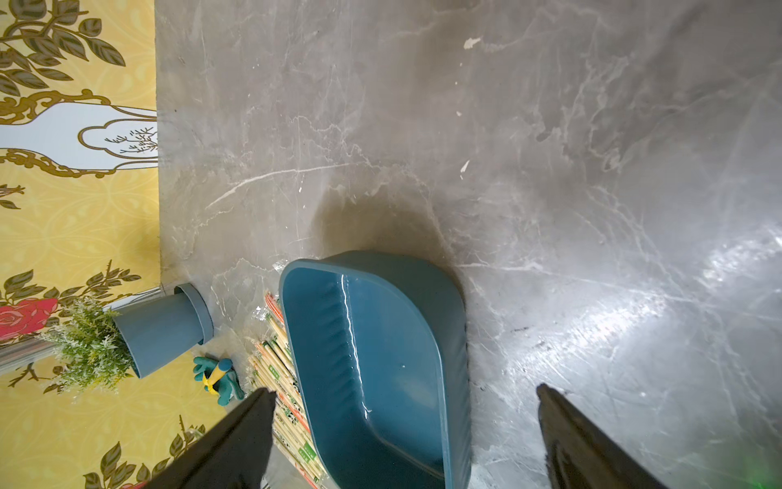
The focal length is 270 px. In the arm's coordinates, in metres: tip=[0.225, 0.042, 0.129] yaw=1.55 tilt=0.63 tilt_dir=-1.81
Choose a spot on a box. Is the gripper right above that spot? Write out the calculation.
Box: at (381, 360)
Where the gripper would land: (502, 270)
Gap right in the picture ≈ -0.106 m
Gap up in the picture ≈ -0.119 m
Picture right, in the arm's axes = (cos(yaw), sin(yaw)) = (cos(1.55), sin(1.55)) = (0.021, 1.000)
Picture up, in the arm's axes = (-sin(yaw), cos(yaw)) = (-1.000, 0.021)
Move = gap right × picture right + gap up × picture up = -0.106 × (0.021, 1.000) + (-0.119) × (-1.000, 0.021) = (0.117, -0.108) m
Goal = tip + move = (0.225, 0.042) + (0.117, -0.108) = (0.342, -0.066) m
Distance to move = √(0.117² + (-0.108)²) = 0.159 m
Lined up (within 0.02 m)? 0.159 ≥ 0.02, so no
